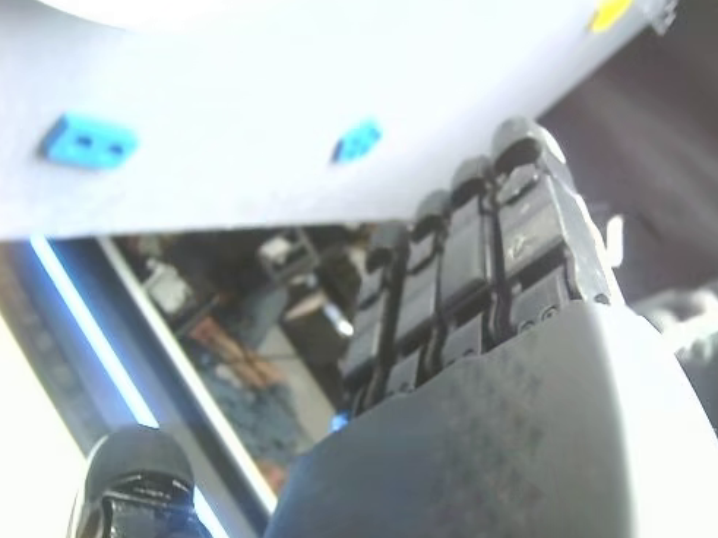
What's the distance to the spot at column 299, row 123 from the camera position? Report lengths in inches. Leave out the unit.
15.7
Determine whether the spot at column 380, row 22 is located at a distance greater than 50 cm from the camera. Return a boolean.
false
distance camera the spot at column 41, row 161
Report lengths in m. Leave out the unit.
0.276
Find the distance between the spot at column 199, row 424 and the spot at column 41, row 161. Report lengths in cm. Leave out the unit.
38.7
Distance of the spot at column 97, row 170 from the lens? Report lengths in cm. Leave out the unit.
30.7
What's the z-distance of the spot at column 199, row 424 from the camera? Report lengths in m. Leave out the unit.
0.576
